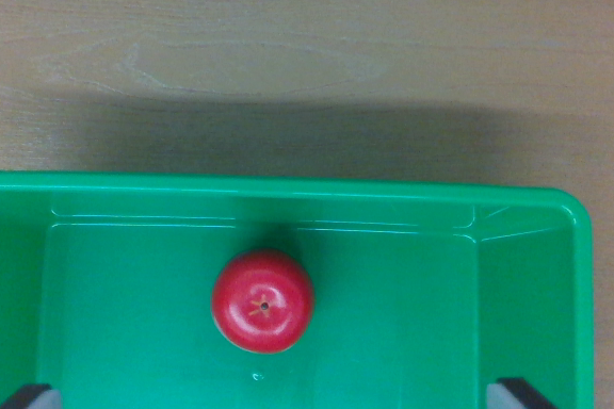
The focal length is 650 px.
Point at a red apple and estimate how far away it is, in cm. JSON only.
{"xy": [263, 294], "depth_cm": 45.1}
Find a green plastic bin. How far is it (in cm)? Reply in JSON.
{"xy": [74, 278], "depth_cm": 51.8}
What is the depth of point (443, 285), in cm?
52.0
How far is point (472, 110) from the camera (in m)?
0.534
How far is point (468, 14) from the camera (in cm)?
54.1
